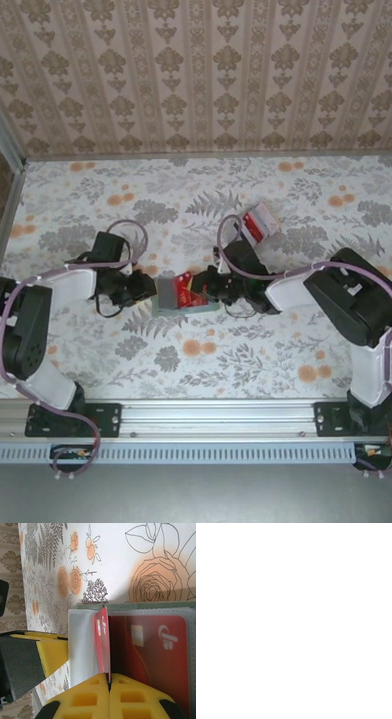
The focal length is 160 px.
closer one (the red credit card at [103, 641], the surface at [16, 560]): The red credit card at [103, 641].
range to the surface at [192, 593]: 0.07 meters.
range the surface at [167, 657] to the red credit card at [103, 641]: 0.04 meters.
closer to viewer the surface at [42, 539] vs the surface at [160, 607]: The surface at [160, 607].
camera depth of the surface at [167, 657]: 0.07 meters.
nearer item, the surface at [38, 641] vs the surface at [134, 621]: The surface at [134, 621].
